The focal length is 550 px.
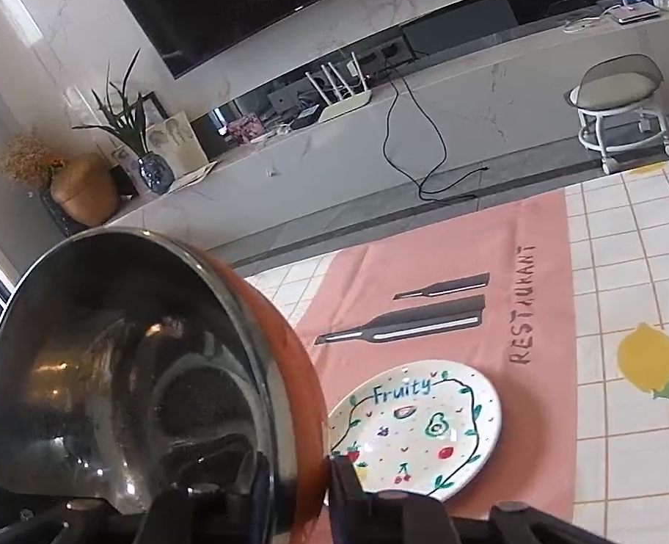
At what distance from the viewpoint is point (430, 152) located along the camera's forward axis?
176.3 cm

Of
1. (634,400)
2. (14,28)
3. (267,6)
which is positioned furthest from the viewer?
(14,28)

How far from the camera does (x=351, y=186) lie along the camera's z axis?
1.926m

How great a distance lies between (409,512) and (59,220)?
2.796 metres

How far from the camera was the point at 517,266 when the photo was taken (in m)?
0.497

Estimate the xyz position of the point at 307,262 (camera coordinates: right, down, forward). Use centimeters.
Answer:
(-3.5, -1.3, 71.8)

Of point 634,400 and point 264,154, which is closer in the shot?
point 634,400

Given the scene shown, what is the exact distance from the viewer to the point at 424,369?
16.68 inches

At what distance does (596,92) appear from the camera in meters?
1.236

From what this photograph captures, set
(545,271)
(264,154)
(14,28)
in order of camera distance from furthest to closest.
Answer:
(14,28) > (264,154) > (545,271)

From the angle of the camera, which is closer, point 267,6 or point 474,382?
point 474,382

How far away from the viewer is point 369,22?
5.905 feet

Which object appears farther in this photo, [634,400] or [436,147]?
[436,147]

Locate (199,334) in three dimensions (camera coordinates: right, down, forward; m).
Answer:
(-0.039, 0.018, 0.156)

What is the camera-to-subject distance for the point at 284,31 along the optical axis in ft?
6.203

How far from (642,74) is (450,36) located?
28.87 inches

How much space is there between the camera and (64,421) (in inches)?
6.32

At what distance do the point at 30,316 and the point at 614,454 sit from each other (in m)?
0.315

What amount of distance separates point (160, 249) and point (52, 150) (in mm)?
2731

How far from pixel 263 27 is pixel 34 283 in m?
1.890

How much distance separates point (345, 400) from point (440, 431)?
0.092 m

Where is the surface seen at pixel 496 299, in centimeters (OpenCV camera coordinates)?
(14.2, 2.2, 47.0)

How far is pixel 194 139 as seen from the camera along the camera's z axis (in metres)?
2.217
